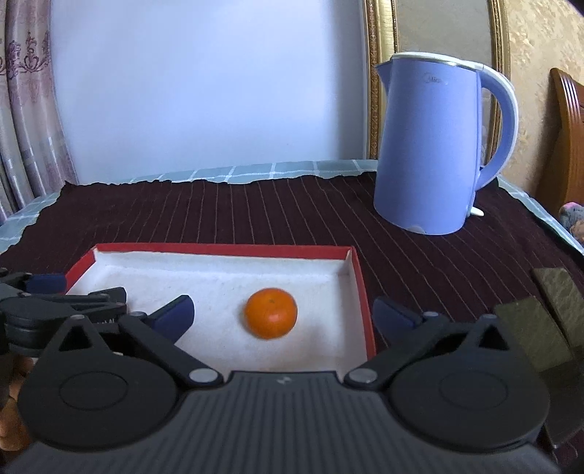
Across, is the orange at (270, 311) bigger than 2.4 cm? True or false?

true

which one is more distant the orange at (270, 311) or the blue kettle at (430, 175)

blue kettle

distance from camera to the dark cloth at (475, 269)? (Unit: centimeters) Just the number.

25

Calculate the distance from the dark cloth at (475, 269) to the orange at (270, 311). (Unit: centimeters) Just the number.

23

